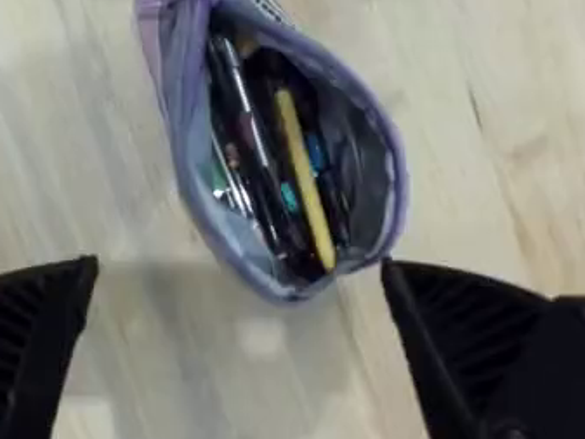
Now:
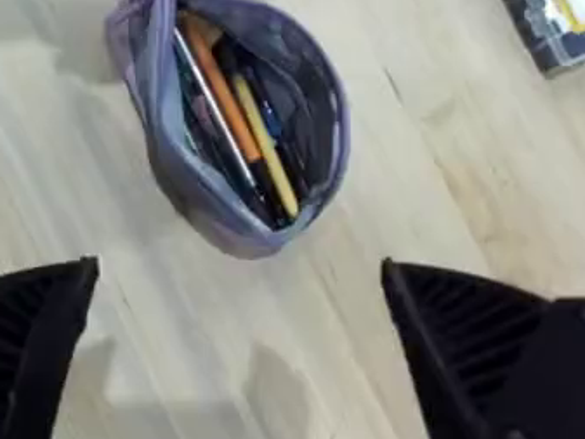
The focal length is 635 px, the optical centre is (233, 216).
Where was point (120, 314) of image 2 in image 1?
[115, 349]
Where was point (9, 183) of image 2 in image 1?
[6, 184]
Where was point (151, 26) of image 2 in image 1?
[178, 32]
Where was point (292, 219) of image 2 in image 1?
[327, 271]
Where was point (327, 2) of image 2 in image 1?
out of view
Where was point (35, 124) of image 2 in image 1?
[42, 117]
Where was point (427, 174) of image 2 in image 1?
[497, 222]
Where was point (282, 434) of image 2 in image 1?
out of view
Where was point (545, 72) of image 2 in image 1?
out of view
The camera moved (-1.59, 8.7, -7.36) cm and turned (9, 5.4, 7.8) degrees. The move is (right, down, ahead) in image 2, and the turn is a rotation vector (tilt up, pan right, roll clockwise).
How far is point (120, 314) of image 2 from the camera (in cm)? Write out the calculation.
Same point in image 1: (115, 349)
Lens distortion: small
Without the rotation = (115, 349) rotated by (-9, -5.4, -7.8) degrees = (72, 482)
Parallax in y = 482 - 314 = 168 px
Pixels from centre = 482 - 216 = 266 px
Depth = (focal length × move down - pixels from centre × move ahead) / parallax = (635 × 8.7 - 266 × (-7.36)) / 168 = (5524.5 - (-1957.76)) / 168 = 7482.26 / 168 = 44.5 cm
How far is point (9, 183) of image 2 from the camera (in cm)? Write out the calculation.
Same point in image 1: (6, 184)
Lens distortion: small
Without the rotation = (6, 184) rotated by (-9, -5.4, -7.8) degrees = (-62, 321)
Parallax in y = 321 - 183 = 138 px
Pixels from centre = 321 - 216 = 105 px
Depth = (focal length × move down - pixels from centre × move ahead) / parallax = (635 × 8.7 - 105 × (-7.36)) / 138 = (5524.5 - (-772.8)) / 138 = 6297.3 / 138 = 45.6 cm
